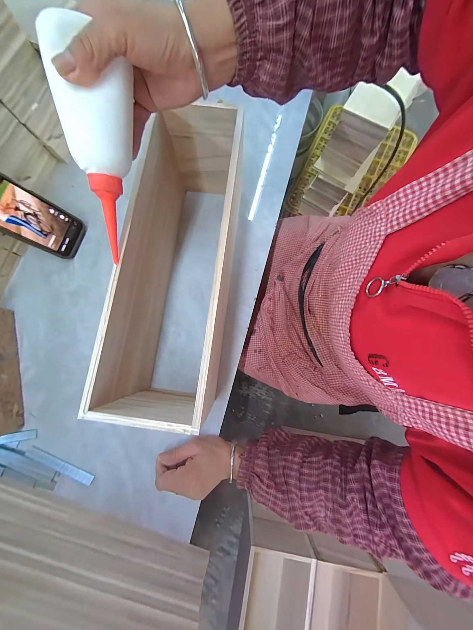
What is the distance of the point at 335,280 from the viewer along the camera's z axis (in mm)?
260

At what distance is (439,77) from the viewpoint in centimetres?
18.3

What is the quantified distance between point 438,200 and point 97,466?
531 mm

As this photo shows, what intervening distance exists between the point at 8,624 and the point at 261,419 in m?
0.91

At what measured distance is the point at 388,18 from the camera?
18.8 centimetres

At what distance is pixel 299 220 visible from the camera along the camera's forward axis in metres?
0.52

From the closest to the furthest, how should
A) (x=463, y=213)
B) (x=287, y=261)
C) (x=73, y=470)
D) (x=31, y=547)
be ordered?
(x=463, y=213) → (x=31, y=547) → (x=73, y=470) → (x=287, y=261)

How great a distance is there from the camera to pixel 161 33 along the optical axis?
0.16 meters

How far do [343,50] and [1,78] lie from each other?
0.47 metres

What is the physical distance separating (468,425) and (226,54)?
35.8 centimetres

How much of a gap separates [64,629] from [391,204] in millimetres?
495

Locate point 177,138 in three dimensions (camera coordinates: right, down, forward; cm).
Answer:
(-9.0, -27.1, 32.8)

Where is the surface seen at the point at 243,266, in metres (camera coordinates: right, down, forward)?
(0.013, -0.094, 0.411)

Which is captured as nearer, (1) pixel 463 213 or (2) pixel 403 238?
(1) pixel 463 213

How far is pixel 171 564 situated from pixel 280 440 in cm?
21.2

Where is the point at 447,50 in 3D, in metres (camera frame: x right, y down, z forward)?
(0.166, -0.208, 0.168)

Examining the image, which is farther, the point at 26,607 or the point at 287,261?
the point at 287,261

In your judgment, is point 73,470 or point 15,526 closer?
point 15,526

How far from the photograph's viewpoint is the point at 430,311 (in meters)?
0.15

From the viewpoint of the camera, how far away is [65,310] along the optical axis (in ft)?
1.27

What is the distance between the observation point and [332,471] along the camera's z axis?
27.5 centimetres

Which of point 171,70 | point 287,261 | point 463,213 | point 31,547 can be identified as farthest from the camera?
point 287,261

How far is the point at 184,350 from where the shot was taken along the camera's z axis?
15.06 inches
